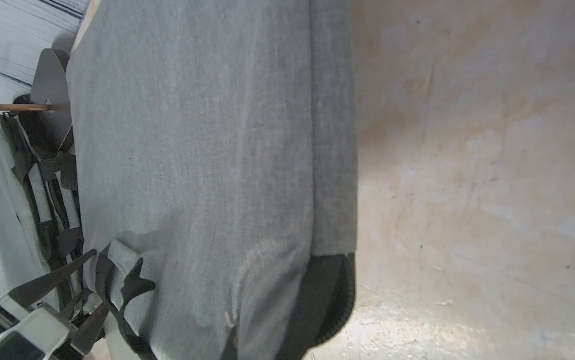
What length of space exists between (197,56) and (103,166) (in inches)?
7.27

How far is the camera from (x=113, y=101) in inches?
8.07

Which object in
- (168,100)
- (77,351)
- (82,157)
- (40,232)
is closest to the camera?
(168,100)

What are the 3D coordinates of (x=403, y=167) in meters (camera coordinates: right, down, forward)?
(0.065, -0.006, 0.149)

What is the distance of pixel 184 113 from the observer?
12.5 centimetres

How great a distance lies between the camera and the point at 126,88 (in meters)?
0.187

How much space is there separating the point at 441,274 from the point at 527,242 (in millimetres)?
39

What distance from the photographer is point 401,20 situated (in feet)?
0.457

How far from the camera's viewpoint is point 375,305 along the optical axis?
0.169 m

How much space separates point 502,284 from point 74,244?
21.97 inches

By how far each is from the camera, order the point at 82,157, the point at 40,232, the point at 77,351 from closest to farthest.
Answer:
the point at 77,351 < the point at 82,157 < the point at 40,232

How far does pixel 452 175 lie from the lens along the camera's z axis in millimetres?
138

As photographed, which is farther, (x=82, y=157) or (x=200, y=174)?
(x=82, y=157)

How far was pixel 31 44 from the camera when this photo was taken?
339 mm

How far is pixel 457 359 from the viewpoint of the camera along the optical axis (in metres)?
0.149

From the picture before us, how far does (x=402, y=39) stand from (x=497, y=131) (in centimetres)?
6.2

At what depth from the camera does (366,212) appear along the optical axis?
163mm

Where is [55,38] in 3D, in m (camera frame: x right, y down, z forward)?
(-0.361, -0.206, 0.343)

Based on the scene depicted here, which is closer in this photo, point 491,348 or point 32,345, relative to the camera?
point 491,348

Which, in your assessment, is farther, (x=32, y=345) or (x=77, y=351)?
(x=77, y=351)

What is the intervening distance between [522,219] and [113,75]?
0.974 ft

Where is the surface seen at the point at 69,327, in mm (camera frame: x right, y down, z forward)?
(-188, 118, 186)
